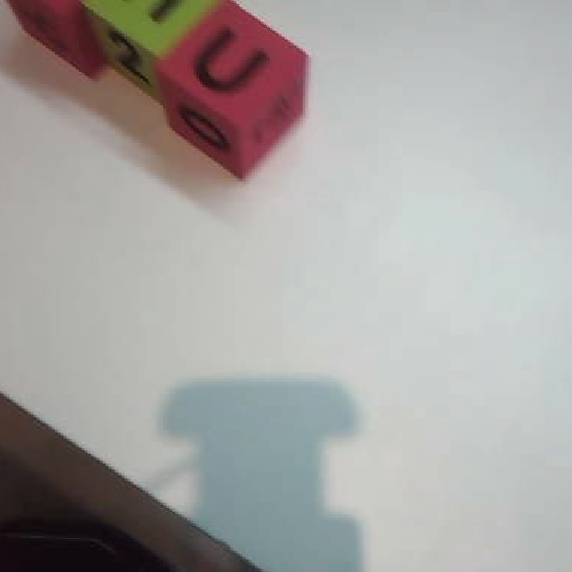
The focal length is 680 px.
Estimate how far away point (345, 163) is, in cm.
35.8
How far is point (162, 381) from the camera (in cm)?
32.8
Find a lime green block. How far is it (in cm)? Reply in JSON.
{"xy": [136, 30], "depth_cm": 31.4}
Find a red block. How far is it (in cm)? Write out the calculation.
Pixel: (232, 81)
Edge pixels: (186, 136), (278, 35)
Size in the image = √((278 − 186)² + (136 − 35)²) = 137 px
Real size ≈ 6.8 cm
Depth = focal length × real size / size in the image = 680 × 6.8 / 137 = 33.8 cm
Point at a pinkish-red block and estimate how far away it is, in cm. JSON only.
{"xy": [56, 23], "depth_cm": 32.8}
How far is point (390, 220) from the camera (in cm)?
35.2
